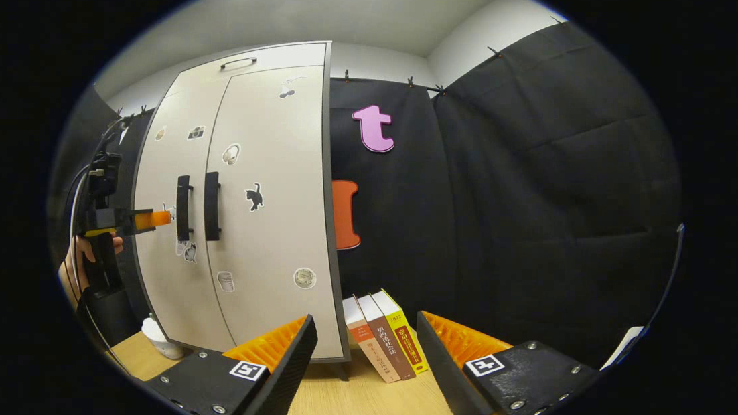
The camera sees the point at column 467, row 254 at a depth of 0.826 m.
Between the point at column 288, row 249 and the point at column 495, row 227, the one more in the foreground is the point at column 288, row 249.
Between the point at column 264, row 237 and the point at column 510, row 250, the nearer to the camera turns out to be the point at column 264, row 237.
